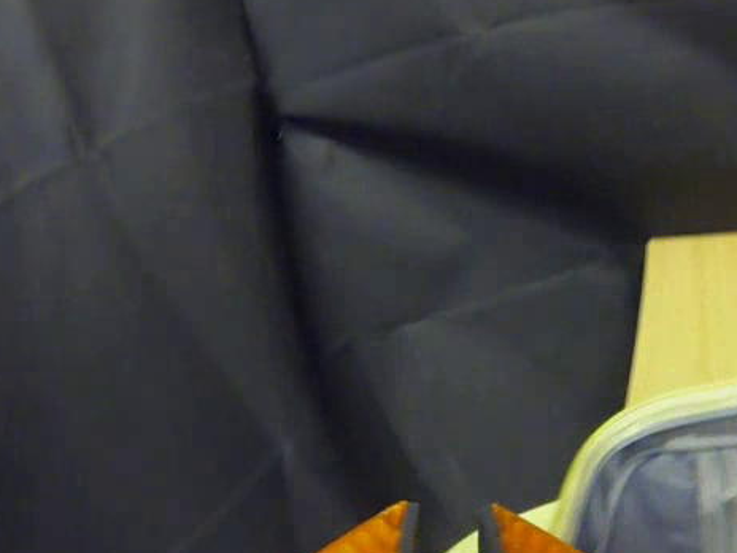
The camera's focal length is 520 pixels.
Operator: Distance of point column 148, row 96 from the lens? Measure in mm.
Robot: Approximately 466mm
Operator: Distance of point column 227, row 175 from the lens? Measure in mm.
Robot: Approximately 541mm
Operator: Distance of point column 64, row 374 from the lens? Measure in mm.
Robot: Approximately 394mm
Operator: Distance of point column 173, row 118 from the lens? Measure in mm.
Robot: Approximately 488mm
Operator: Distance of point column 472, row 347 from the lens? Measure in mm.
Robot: Approximately 682mm
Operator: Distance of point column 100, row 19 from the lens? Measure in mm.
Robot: Approximately 410mm
